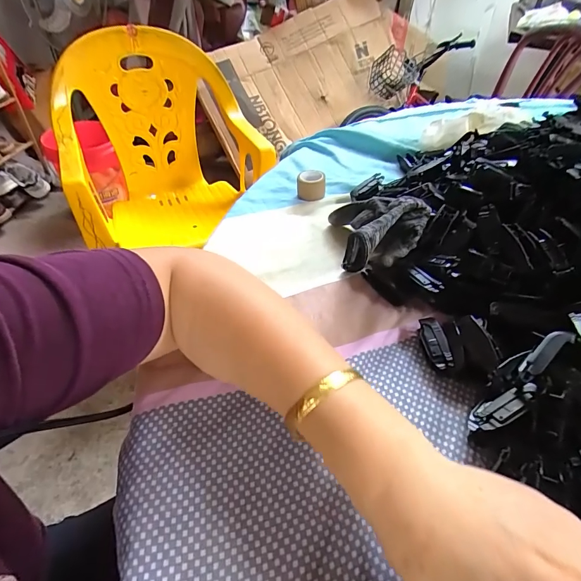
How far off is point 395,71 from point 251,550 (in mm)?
2160

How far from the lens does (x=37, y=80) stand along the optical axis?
2123 millimetres

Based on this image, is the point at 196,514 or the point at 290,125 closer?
the point at 196,514

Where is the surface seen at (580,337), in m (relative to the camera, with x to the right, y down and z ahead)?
(0.194, 0.031, 0.250)

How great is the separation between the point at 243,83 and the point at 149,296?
200.7 cm

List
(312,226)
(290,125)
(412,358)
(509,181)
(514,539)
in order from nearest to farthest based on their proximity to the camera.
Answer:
(514,539) < (412,358) < (509,181) < (312,226) < (290,125)

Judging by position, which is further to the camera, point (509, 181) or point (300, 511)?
point (509, 181)

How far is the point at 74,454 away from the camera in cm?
101.6

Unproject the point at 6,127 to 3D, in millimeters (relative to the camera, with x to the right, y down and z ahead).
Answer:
(-1603, -920, 2106)

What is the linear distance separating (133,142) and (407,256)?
50.18 inches

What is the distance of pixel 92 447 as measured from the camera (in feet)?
3.397

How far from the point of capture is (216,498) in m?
0.227

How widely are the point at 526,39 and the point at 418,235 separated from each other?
1.504 m

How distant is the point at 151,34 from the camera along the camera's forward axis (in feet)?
4.076

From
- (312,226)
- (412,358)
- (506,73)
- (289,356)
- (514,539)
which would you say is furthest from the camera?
(506,73)

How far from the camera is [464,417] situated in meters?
0.264

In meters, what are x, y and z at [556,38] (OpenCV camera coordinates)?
(0.900, -0.853, 1.264)

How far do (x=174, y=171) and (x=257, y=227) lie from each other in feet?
3.592

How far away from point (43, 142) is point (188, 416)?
6.330 feet

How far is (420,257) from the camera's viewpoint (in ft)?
1.120

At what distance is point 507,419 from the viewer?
237 mm

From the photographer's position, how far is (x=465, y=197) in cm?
35.2

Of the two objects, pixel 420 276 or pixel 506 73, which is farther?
pixel 506 73
